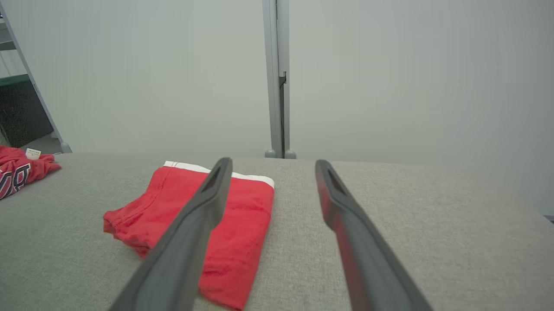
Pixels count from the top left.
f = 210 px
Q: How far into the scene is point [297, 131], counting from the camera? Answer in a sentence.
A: From where the picture was taken, point [297, 131] is about 27.1 in away.
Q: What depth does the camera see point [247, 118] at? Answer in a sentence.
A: The distance between the lens and point [247, 118] is 27.5 in.
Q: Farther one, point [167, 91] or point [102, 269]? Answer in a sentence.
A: Between point [167, 91] and point [102, 269], the object deeper in the scene is point [167, 91].
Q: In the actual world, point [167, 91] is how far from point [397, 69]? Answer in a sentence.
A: Measured in 3D, the distance from point [167, 91] to point [397, 69] is 27.8 in.
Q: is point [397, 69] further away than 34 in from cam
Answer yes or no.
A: no
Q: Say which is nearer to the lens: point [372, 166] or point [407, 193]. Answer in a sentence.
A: Depth-wise, of point [372, 166] and point [407, 193], the nearer is point [407, 193].
